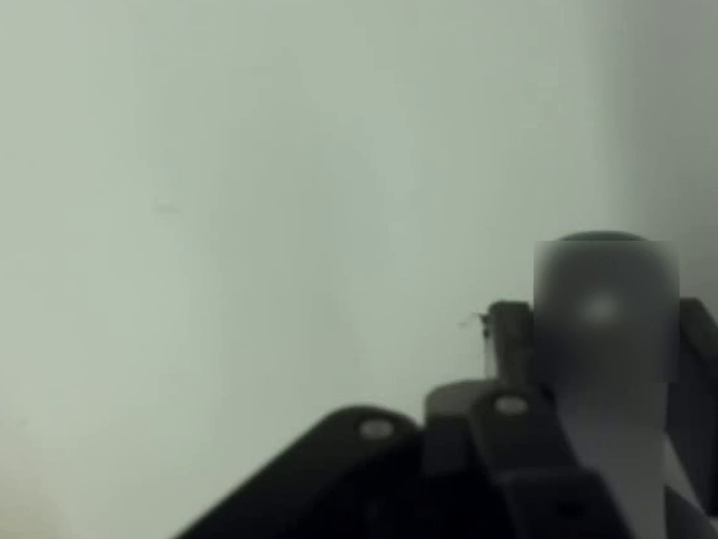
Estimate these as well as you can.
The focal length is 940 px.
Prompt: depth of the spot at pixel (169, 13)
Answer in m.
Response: ~0.226 m

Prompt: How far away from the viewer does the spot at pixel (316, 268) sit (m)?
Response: ~0.244 m

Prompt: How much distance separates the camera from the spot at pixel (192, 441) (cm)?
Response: ~26.4 cm

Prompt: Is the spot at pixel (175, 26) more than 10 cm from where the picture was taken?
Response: Yes

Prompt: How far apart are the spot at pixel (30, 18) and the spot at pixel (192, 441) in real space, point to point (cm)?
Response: ~11.8 cm

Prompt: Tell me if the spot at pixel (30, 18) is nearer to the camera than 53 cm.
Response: Yes

